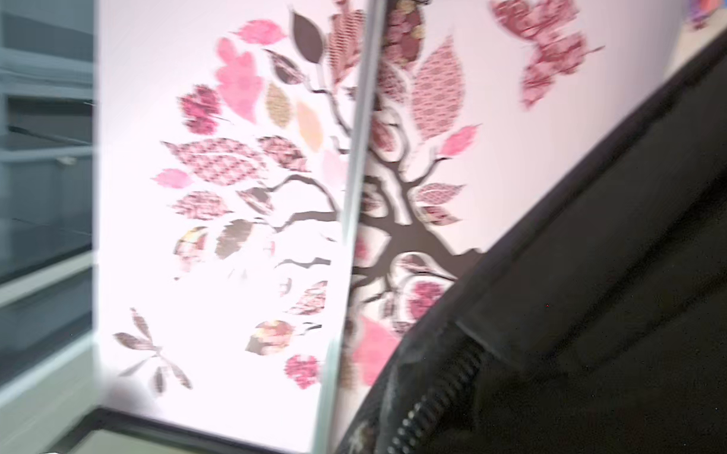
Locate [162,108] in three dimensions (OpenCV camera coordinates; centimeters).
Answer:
(-36.4, -20.2, 74.7)

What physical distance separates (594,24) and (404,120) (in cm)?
32.8

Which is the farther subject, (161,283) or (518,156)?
(161,283)

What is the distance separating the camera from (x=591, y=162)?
89mm

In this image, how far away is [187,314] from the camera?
837mm

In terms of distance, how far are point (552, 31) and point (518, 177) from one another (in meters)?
0.22

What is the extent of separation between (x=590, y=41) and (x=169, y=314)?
904 mm

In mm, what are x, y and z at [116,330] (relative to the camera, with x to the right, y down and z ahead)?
(-514, 201, 869)

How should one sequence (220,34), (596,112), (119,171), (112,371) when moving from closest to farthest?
(596,112)
(220,34)
(119,171)
(112,371)

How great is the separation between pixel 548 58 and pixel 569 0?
3.30 inches

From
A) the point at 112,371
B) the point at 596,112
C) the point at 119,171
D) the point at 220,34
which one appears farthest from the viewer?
the point at 112,371

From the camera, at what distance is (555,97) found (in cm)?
63.7

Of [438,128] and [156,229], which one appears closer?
[438,128]

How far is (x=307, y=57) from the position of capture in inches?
27.05

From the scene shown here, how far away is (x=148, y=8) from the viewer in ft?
2.33

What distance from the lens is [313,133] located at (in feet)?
2.34

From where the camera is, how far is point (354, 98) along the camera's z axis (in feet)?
2.25

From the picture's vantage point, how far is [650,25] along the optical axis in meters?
0.59

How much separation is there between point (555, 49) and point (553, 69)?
0.03 meters

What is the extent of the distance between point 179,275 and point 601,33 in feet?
2.81

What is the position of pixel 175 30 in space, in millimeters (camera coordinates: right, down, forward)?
(-326, -321, 712)

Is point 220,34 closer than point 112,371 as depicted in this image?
Yes

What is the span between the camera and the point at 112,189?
31.44 inches
